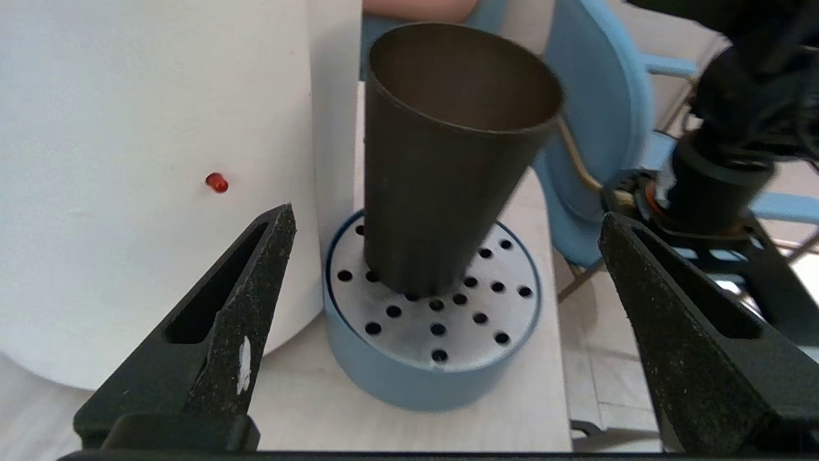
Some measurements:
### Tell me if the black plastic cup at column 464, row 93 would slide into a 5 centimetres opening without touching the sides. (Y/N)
N

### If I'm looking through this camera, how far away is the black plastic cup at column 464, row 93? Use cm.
20.6

